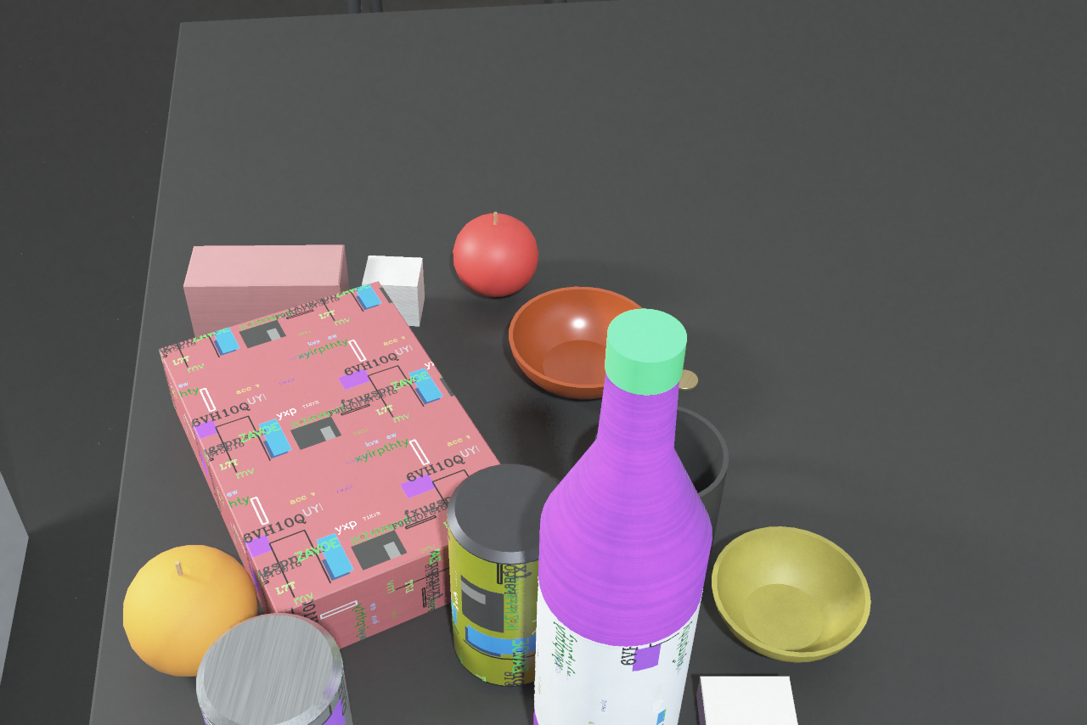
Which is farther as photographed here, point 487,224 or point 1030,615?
point 487,224

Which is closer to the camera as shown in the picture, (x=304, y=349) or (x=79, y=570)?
(x=304, y=349)

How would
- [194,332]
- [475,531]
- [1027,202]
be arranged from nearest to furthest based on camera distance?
[475,531]
[194,332]
[1027,202]

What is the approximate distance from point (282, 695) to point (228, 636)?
43 millimetres

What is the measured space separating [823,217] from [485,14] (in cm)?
44.1

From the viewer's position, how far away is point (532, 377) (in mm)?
834

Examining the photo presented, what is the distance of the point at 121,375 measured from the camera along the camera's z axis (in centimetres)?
197.2

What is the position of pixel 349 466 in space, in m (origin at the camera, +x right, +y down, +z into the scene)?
(-0.116, 0.062, 0.736)

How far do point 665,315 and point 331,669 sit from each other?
0.231 meters

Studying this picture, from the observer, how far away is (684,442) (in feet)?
2.508

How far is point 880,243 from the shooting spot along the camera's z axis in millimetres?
994

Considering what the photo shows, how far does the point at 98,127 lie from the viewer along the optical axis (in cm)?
247.9

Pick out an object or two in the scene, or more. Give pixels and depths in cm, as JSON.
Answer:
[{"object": "bowl", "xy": [566, 339], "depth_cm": 89.6}, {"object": "bottle", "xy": [623, 548], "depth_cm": 50.7}]

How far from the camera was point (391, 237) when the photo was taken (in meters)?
0.986

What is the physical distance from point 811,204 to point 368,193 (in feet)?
1.215

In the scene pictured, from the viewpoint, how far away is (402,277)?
89.0 cm

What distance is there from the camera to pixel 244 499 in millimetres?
716

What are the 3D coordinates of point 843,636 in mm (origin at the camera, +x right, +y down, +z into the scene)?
(172, 156, 702)
